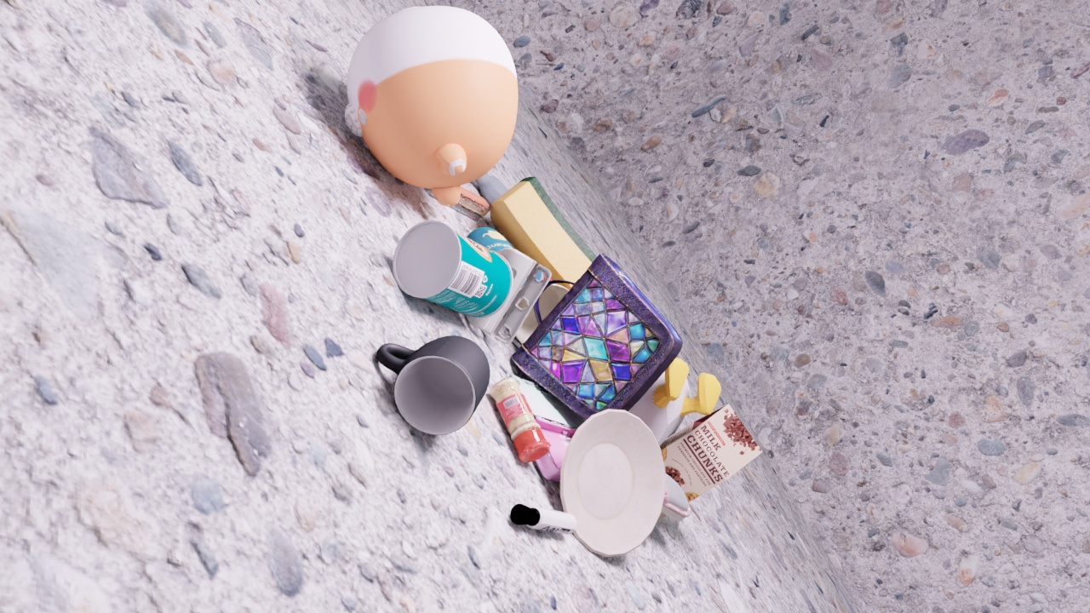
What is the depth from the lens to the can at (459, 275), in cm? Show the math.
Edges: (395, 249), (510, 289)
Actual size parallel to the image plane: about 16.1 cm
Size in the image = sqrt((510 - 395)^2 + (289 - 249)^2) = 122 px
Focal length: about 780 px
Distance from the camera = focal length * actual size / size in the image = 780 * 16.1 / 122 = 102.9 cm
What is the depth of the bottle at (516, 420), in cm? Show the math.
Edges: (498, 381), (538, 460)
Actual size parallel to the image plane: about 11.2 cm
Size in the image = sqrt((538 - 498)^2 + (460 - 381)^2) = 89 px
Distance from the camera = focal length * actual size / size in the image = 780 * 11.2 / 89 = 98.2 cm
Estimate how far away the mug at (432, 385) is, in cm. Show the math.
Edges: (376, 361), (488, 361)
Actual size parallel to the image plane: about 11.9 cm
Size in the image = 488 - 376 = 112 px
Distance from the camera = focal length * actual size / size in the image = 780 * 11.9 / 112 = 82.9 cm
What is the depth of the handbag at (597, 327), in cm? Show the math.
Edges: (644, 295), (554, 397)
Actual size parallel to the image plane: about 20.2 cm
Size in the image = sqrt((644 - 554)^2 + (397 - 295)^2) = 136 px
Distance from the camera = focal length * actual size / size in the image = 780 * 20.2 / 136 = 115.9 cm
